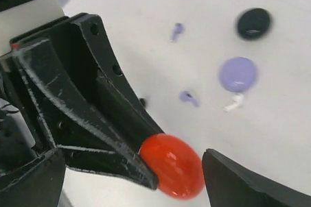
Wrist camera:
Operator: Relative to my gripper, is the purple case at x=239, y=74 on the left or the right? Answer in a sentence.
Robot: With the gripper as reference, the purple case at x=239, y=74 sits to the right.
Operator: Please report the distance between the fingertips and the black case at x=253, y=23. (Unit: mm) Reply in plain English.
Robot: Straight-line range from the fingertips to the black case at x=253, y=23: 322 mm.
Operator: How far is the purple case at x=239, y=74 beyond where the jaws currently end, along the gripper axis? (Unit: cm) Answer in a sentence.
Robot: Looking down the gripper's axis, the fingertips are behind the purple case at x=239, y=74 by 19.8 cm.
